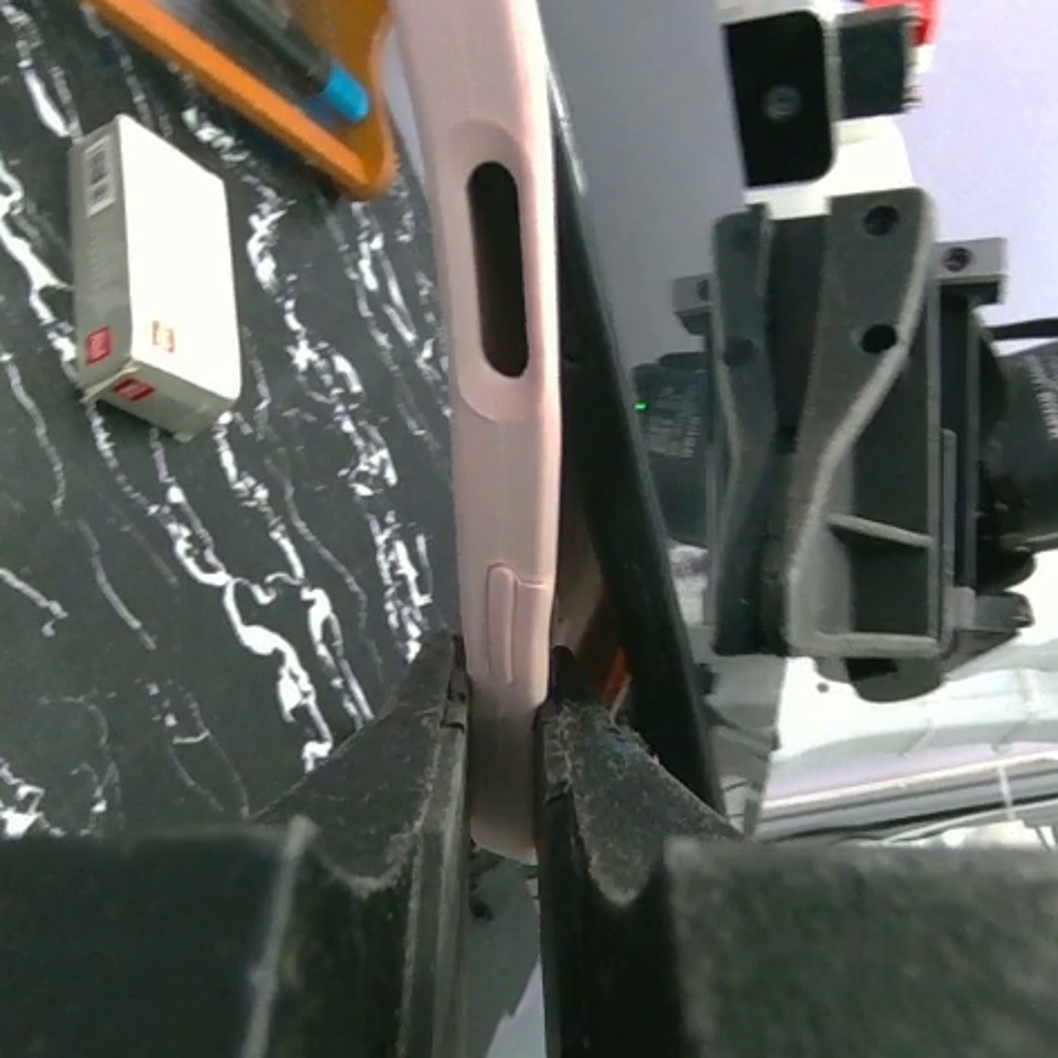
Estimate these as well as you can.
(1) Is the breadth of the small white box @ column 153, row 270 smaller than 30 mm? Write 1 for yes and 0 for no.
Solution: 0
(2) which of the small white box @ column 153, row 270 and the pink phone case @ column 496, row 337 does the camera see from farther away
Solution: the small white box
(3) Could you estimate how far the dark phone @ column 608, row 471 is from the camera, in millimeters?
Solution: 121 mm
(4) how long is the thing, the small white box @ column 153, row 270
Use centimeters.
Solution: 12.2 cm
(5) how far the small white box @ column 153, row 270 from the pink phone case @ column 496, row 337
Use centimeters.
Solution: 31.8 cm
